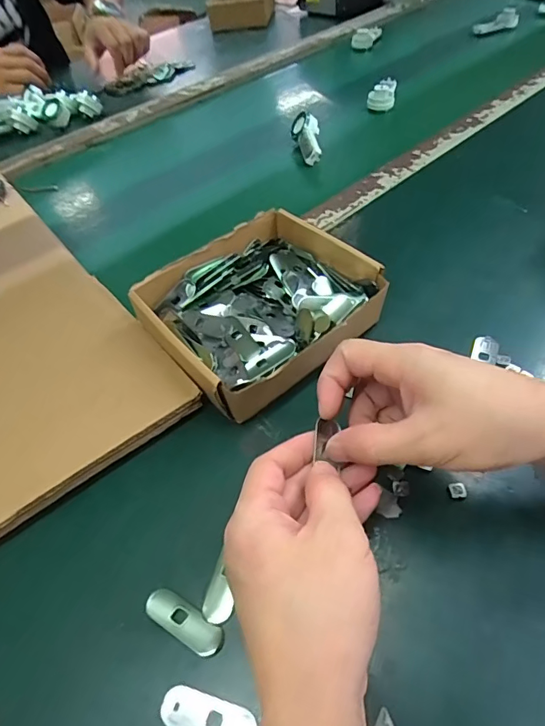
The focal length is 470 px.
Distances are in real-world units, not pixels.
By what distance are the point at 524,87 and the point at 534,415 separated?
669mm

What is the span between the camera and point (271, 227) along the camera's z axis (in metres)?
0.439

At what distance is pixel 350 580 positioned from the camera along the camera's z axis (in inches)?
7.36

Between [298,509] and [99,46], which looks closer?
[298,509]

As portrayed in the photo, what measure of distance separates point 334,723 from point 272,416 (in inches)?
8.18

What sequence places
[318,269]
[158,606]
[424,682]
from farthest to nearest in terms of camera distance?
[318,269], [158,606], [424,682]

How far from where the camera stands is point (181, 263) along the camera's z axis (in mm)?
396

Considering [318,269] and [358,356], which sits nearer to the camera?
[358,356]

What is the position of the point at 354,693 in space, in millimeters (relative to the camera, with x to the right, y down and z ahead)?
(30, 120, 169)

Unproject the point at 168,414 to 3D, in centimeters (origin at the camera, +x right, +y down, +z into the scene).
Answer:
(-7.5, 3.7, 33.5)

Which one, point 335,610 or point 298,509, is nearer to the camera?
point 335,610

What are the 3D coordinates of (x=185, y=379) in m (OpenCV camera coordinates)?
(-0.067, 0.013, 0.355)

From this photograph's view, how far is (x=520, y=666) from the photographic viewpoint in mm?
242

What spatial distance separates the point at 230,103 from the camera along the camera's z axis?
29.54 inches

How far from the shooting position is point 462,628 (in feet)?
0.837

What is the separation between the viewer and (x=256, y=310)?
385 mm

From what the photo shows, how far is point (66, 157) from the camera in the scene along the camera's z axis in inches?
26.45

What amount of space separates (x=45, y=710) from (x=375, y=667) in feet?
0.578

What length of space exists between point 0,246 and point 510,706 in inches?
23.07

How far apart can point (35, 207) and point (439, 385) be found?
0.578m

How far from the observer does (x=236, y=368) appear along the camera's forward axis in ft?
1.181

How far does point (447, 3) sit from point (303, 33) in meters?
0.301

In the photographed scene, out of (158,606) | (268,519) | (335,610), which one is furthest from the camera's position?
(158,606)
